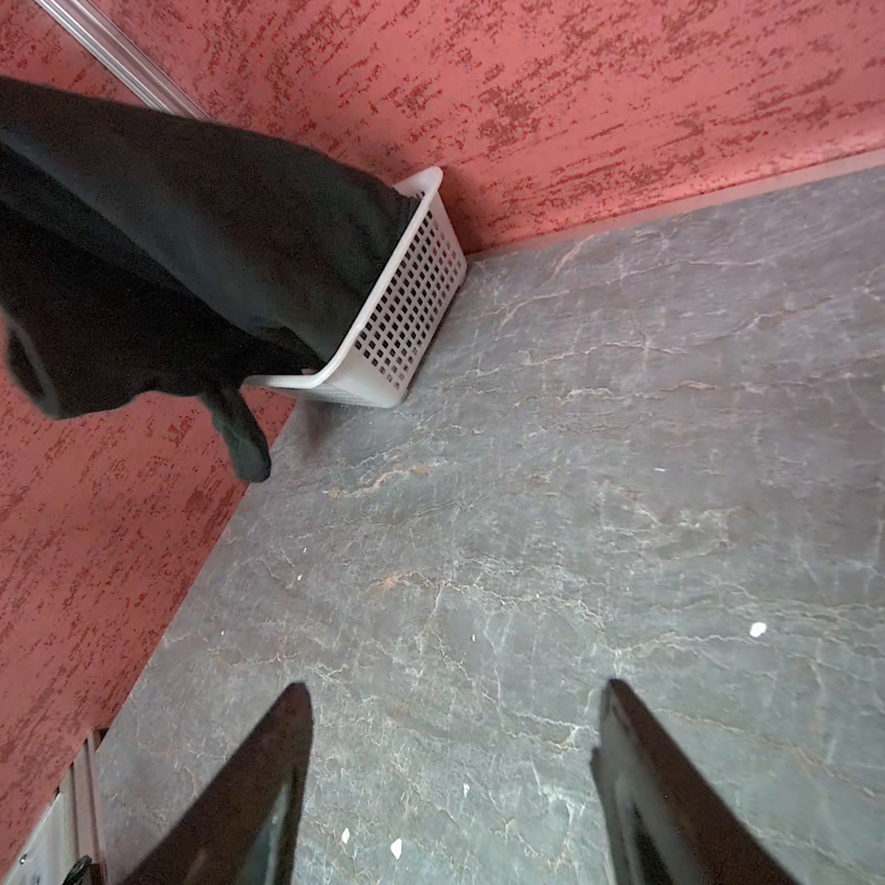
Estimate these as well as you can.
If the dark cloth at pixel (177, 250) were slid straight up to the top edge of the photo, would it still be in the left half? Yes.
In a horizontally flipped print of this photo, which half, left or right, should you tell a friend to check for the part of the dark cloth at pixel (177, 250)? Right.
